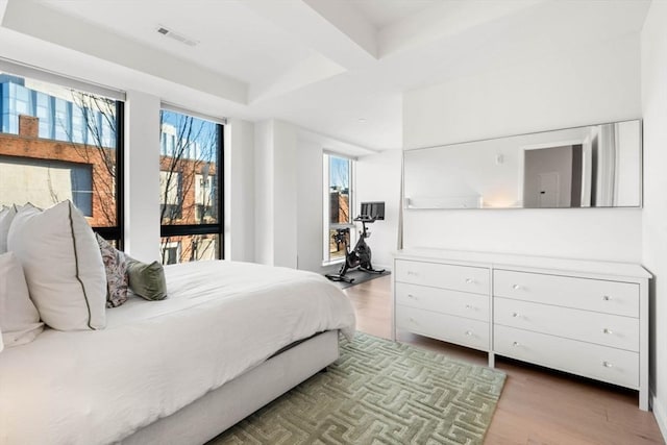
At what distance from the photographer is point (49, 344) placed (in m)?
1.14

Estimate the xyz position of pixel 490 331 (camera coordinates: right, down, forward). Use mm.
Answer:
(1134, 791, 2279)

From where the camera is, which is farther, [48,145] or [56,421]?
[48,145]

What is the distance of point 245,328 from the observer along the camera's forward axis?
1564 millimetres

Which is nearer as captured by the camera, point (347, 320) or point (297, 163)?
point (347, 320)

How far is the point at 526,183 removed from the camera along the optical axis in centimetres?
253

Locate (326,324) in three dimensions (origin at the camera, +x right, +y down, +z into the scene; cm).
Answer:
(-4, 67, 206)

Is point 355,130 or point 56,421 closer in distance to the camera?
point 56,421

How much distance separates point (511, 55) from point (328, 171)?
395cm

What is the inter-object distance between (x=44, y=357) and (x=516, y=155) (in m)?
3.06

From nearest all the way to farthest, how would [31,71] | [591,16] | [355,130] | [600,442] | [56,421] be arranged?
1. [56,421]
2. [600,442]
3. [591,16]
4. [31,71]
5. [355,130]

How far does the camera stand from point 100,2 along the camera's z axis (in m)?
2.18

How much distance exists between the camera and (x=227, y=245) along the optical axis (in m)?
4.15

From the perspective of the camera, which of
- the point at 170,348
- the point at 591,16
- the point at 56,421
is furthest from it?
the point at 591,16

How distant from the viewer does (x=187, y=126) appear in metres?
3.81

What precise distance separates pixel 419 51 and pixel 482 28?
17.7 inches

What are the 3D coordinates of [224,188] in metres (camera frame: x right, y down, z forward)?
(-1.44, -0.45, 4.17)

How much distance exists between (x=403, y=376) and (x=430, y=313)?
616 millimetres

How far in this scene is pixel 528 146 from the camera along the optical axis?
250 cm

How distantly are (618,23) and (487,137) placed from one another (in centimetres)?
102

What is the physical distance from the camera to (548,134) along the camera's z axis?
241 centimetres

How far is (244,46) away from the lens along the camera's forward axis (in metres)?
2.79

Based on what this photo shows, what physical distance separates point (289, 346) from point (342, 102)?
2.71 m
